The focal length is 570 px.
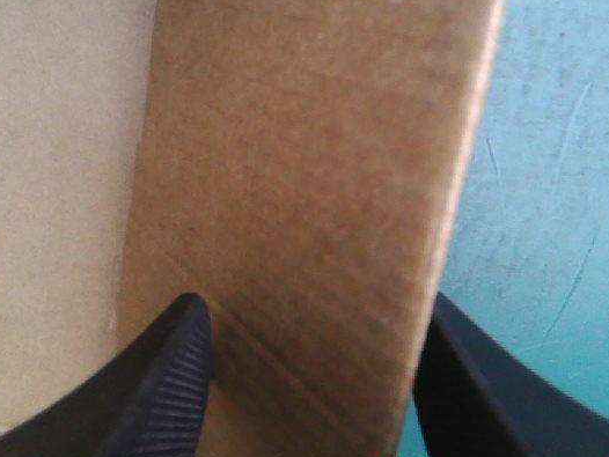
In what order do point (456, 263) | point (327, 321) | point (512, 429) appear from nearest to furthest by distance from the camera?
point (512, 429), point (327, 321), point (456, 263)

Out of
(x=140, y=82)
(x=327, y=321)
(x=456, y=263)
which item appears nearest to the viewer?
(x=327, y=321)

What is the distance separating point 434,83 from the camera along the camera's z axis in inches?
3.24

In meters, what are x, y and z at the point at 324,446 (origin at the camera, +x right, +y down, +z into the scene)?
(0.004, 0.038, 0.104)

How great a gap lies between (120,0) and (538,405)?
15.6cm

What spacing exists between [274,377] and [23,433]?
0.051 meters

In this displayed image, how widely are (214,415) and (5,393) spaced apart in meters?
0.104

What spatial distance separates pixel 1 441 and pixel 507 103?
0.167 m

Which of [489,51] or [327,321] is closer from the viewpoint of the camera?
[489,51]

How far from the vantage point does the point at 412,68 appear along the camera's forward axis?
0.279 feet

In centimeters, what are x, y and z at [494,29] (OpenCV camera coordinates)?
(2.6, -2.7, 7.7)

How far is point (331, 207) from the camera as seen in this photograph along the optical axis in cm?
10.0

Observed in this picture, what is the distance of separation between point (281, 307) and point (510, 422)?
0.049 m

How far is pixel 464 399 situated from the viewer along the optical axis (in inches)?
3.58

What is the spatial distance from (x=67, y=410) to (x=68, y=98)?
125mm

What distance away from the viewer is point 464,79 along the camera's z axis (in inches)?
3.09

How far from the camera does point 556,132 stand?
0.619ft

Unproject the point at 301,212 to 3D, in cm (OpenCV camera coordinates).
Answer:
(-0.1, -0.3, 10.7)

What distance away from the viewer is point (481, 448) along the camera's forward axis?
84mm

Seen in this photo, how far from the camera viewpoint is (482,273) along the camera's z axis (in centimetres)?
20.0

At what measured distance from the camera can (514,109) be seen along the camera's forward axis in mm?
186

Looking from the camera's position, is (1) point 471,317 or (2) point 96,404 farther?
(1) point 471,317
